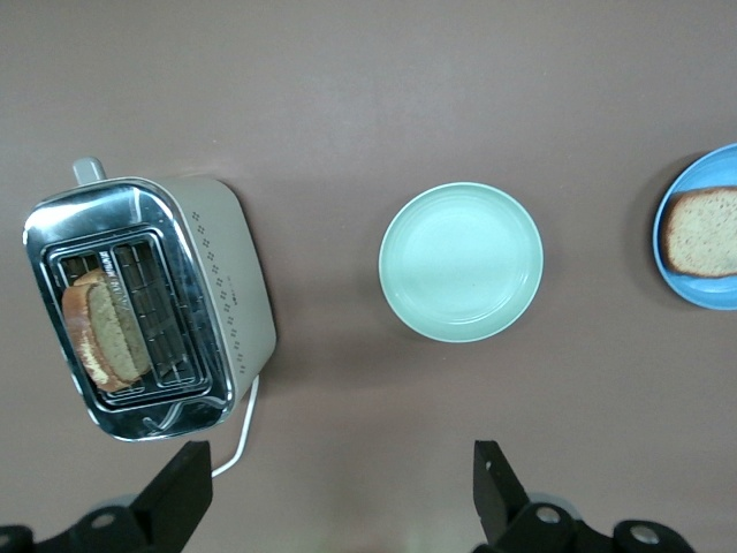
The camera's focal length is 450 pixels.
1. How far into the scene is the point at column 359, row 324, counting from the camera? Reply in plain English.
Somewhere near 0.594 m.
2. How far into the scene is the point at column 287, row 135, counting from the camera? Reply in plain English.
Somewhere near 0.542 m.
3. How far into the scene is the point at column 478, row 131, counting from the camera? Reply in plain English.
Somewhere near 0.532 m.
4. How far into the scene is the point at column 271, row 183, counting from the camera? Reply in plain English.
Somewhere near 0.556 m.
